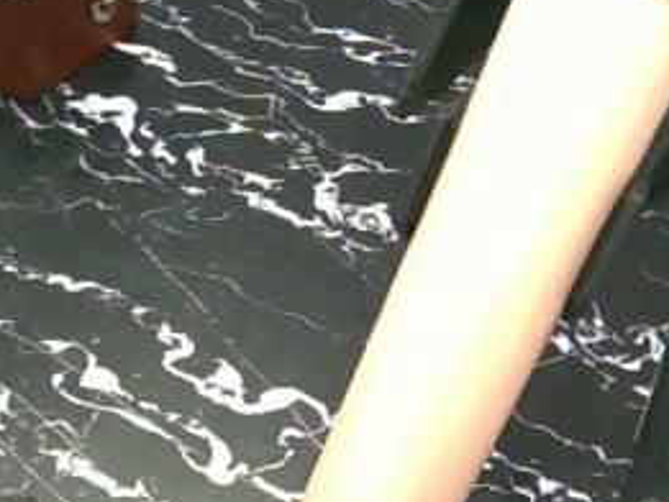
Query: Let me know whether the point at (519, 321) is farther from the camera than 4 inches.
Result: yes
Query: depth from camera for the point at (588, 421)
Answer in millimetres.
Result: Its depth is about 510 millimetres.
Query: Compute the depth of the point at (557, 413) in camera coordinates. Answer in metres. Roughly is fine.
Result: I'd say 0.51 metres.
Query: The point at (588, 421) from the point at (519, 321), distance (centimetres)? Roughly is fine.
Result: Roughly 34 centimetres.
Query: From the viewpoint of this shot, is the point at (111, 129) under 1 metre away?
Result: yes
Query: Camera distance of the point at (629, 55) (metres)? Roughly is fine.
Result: Looks like 0.18 metres.
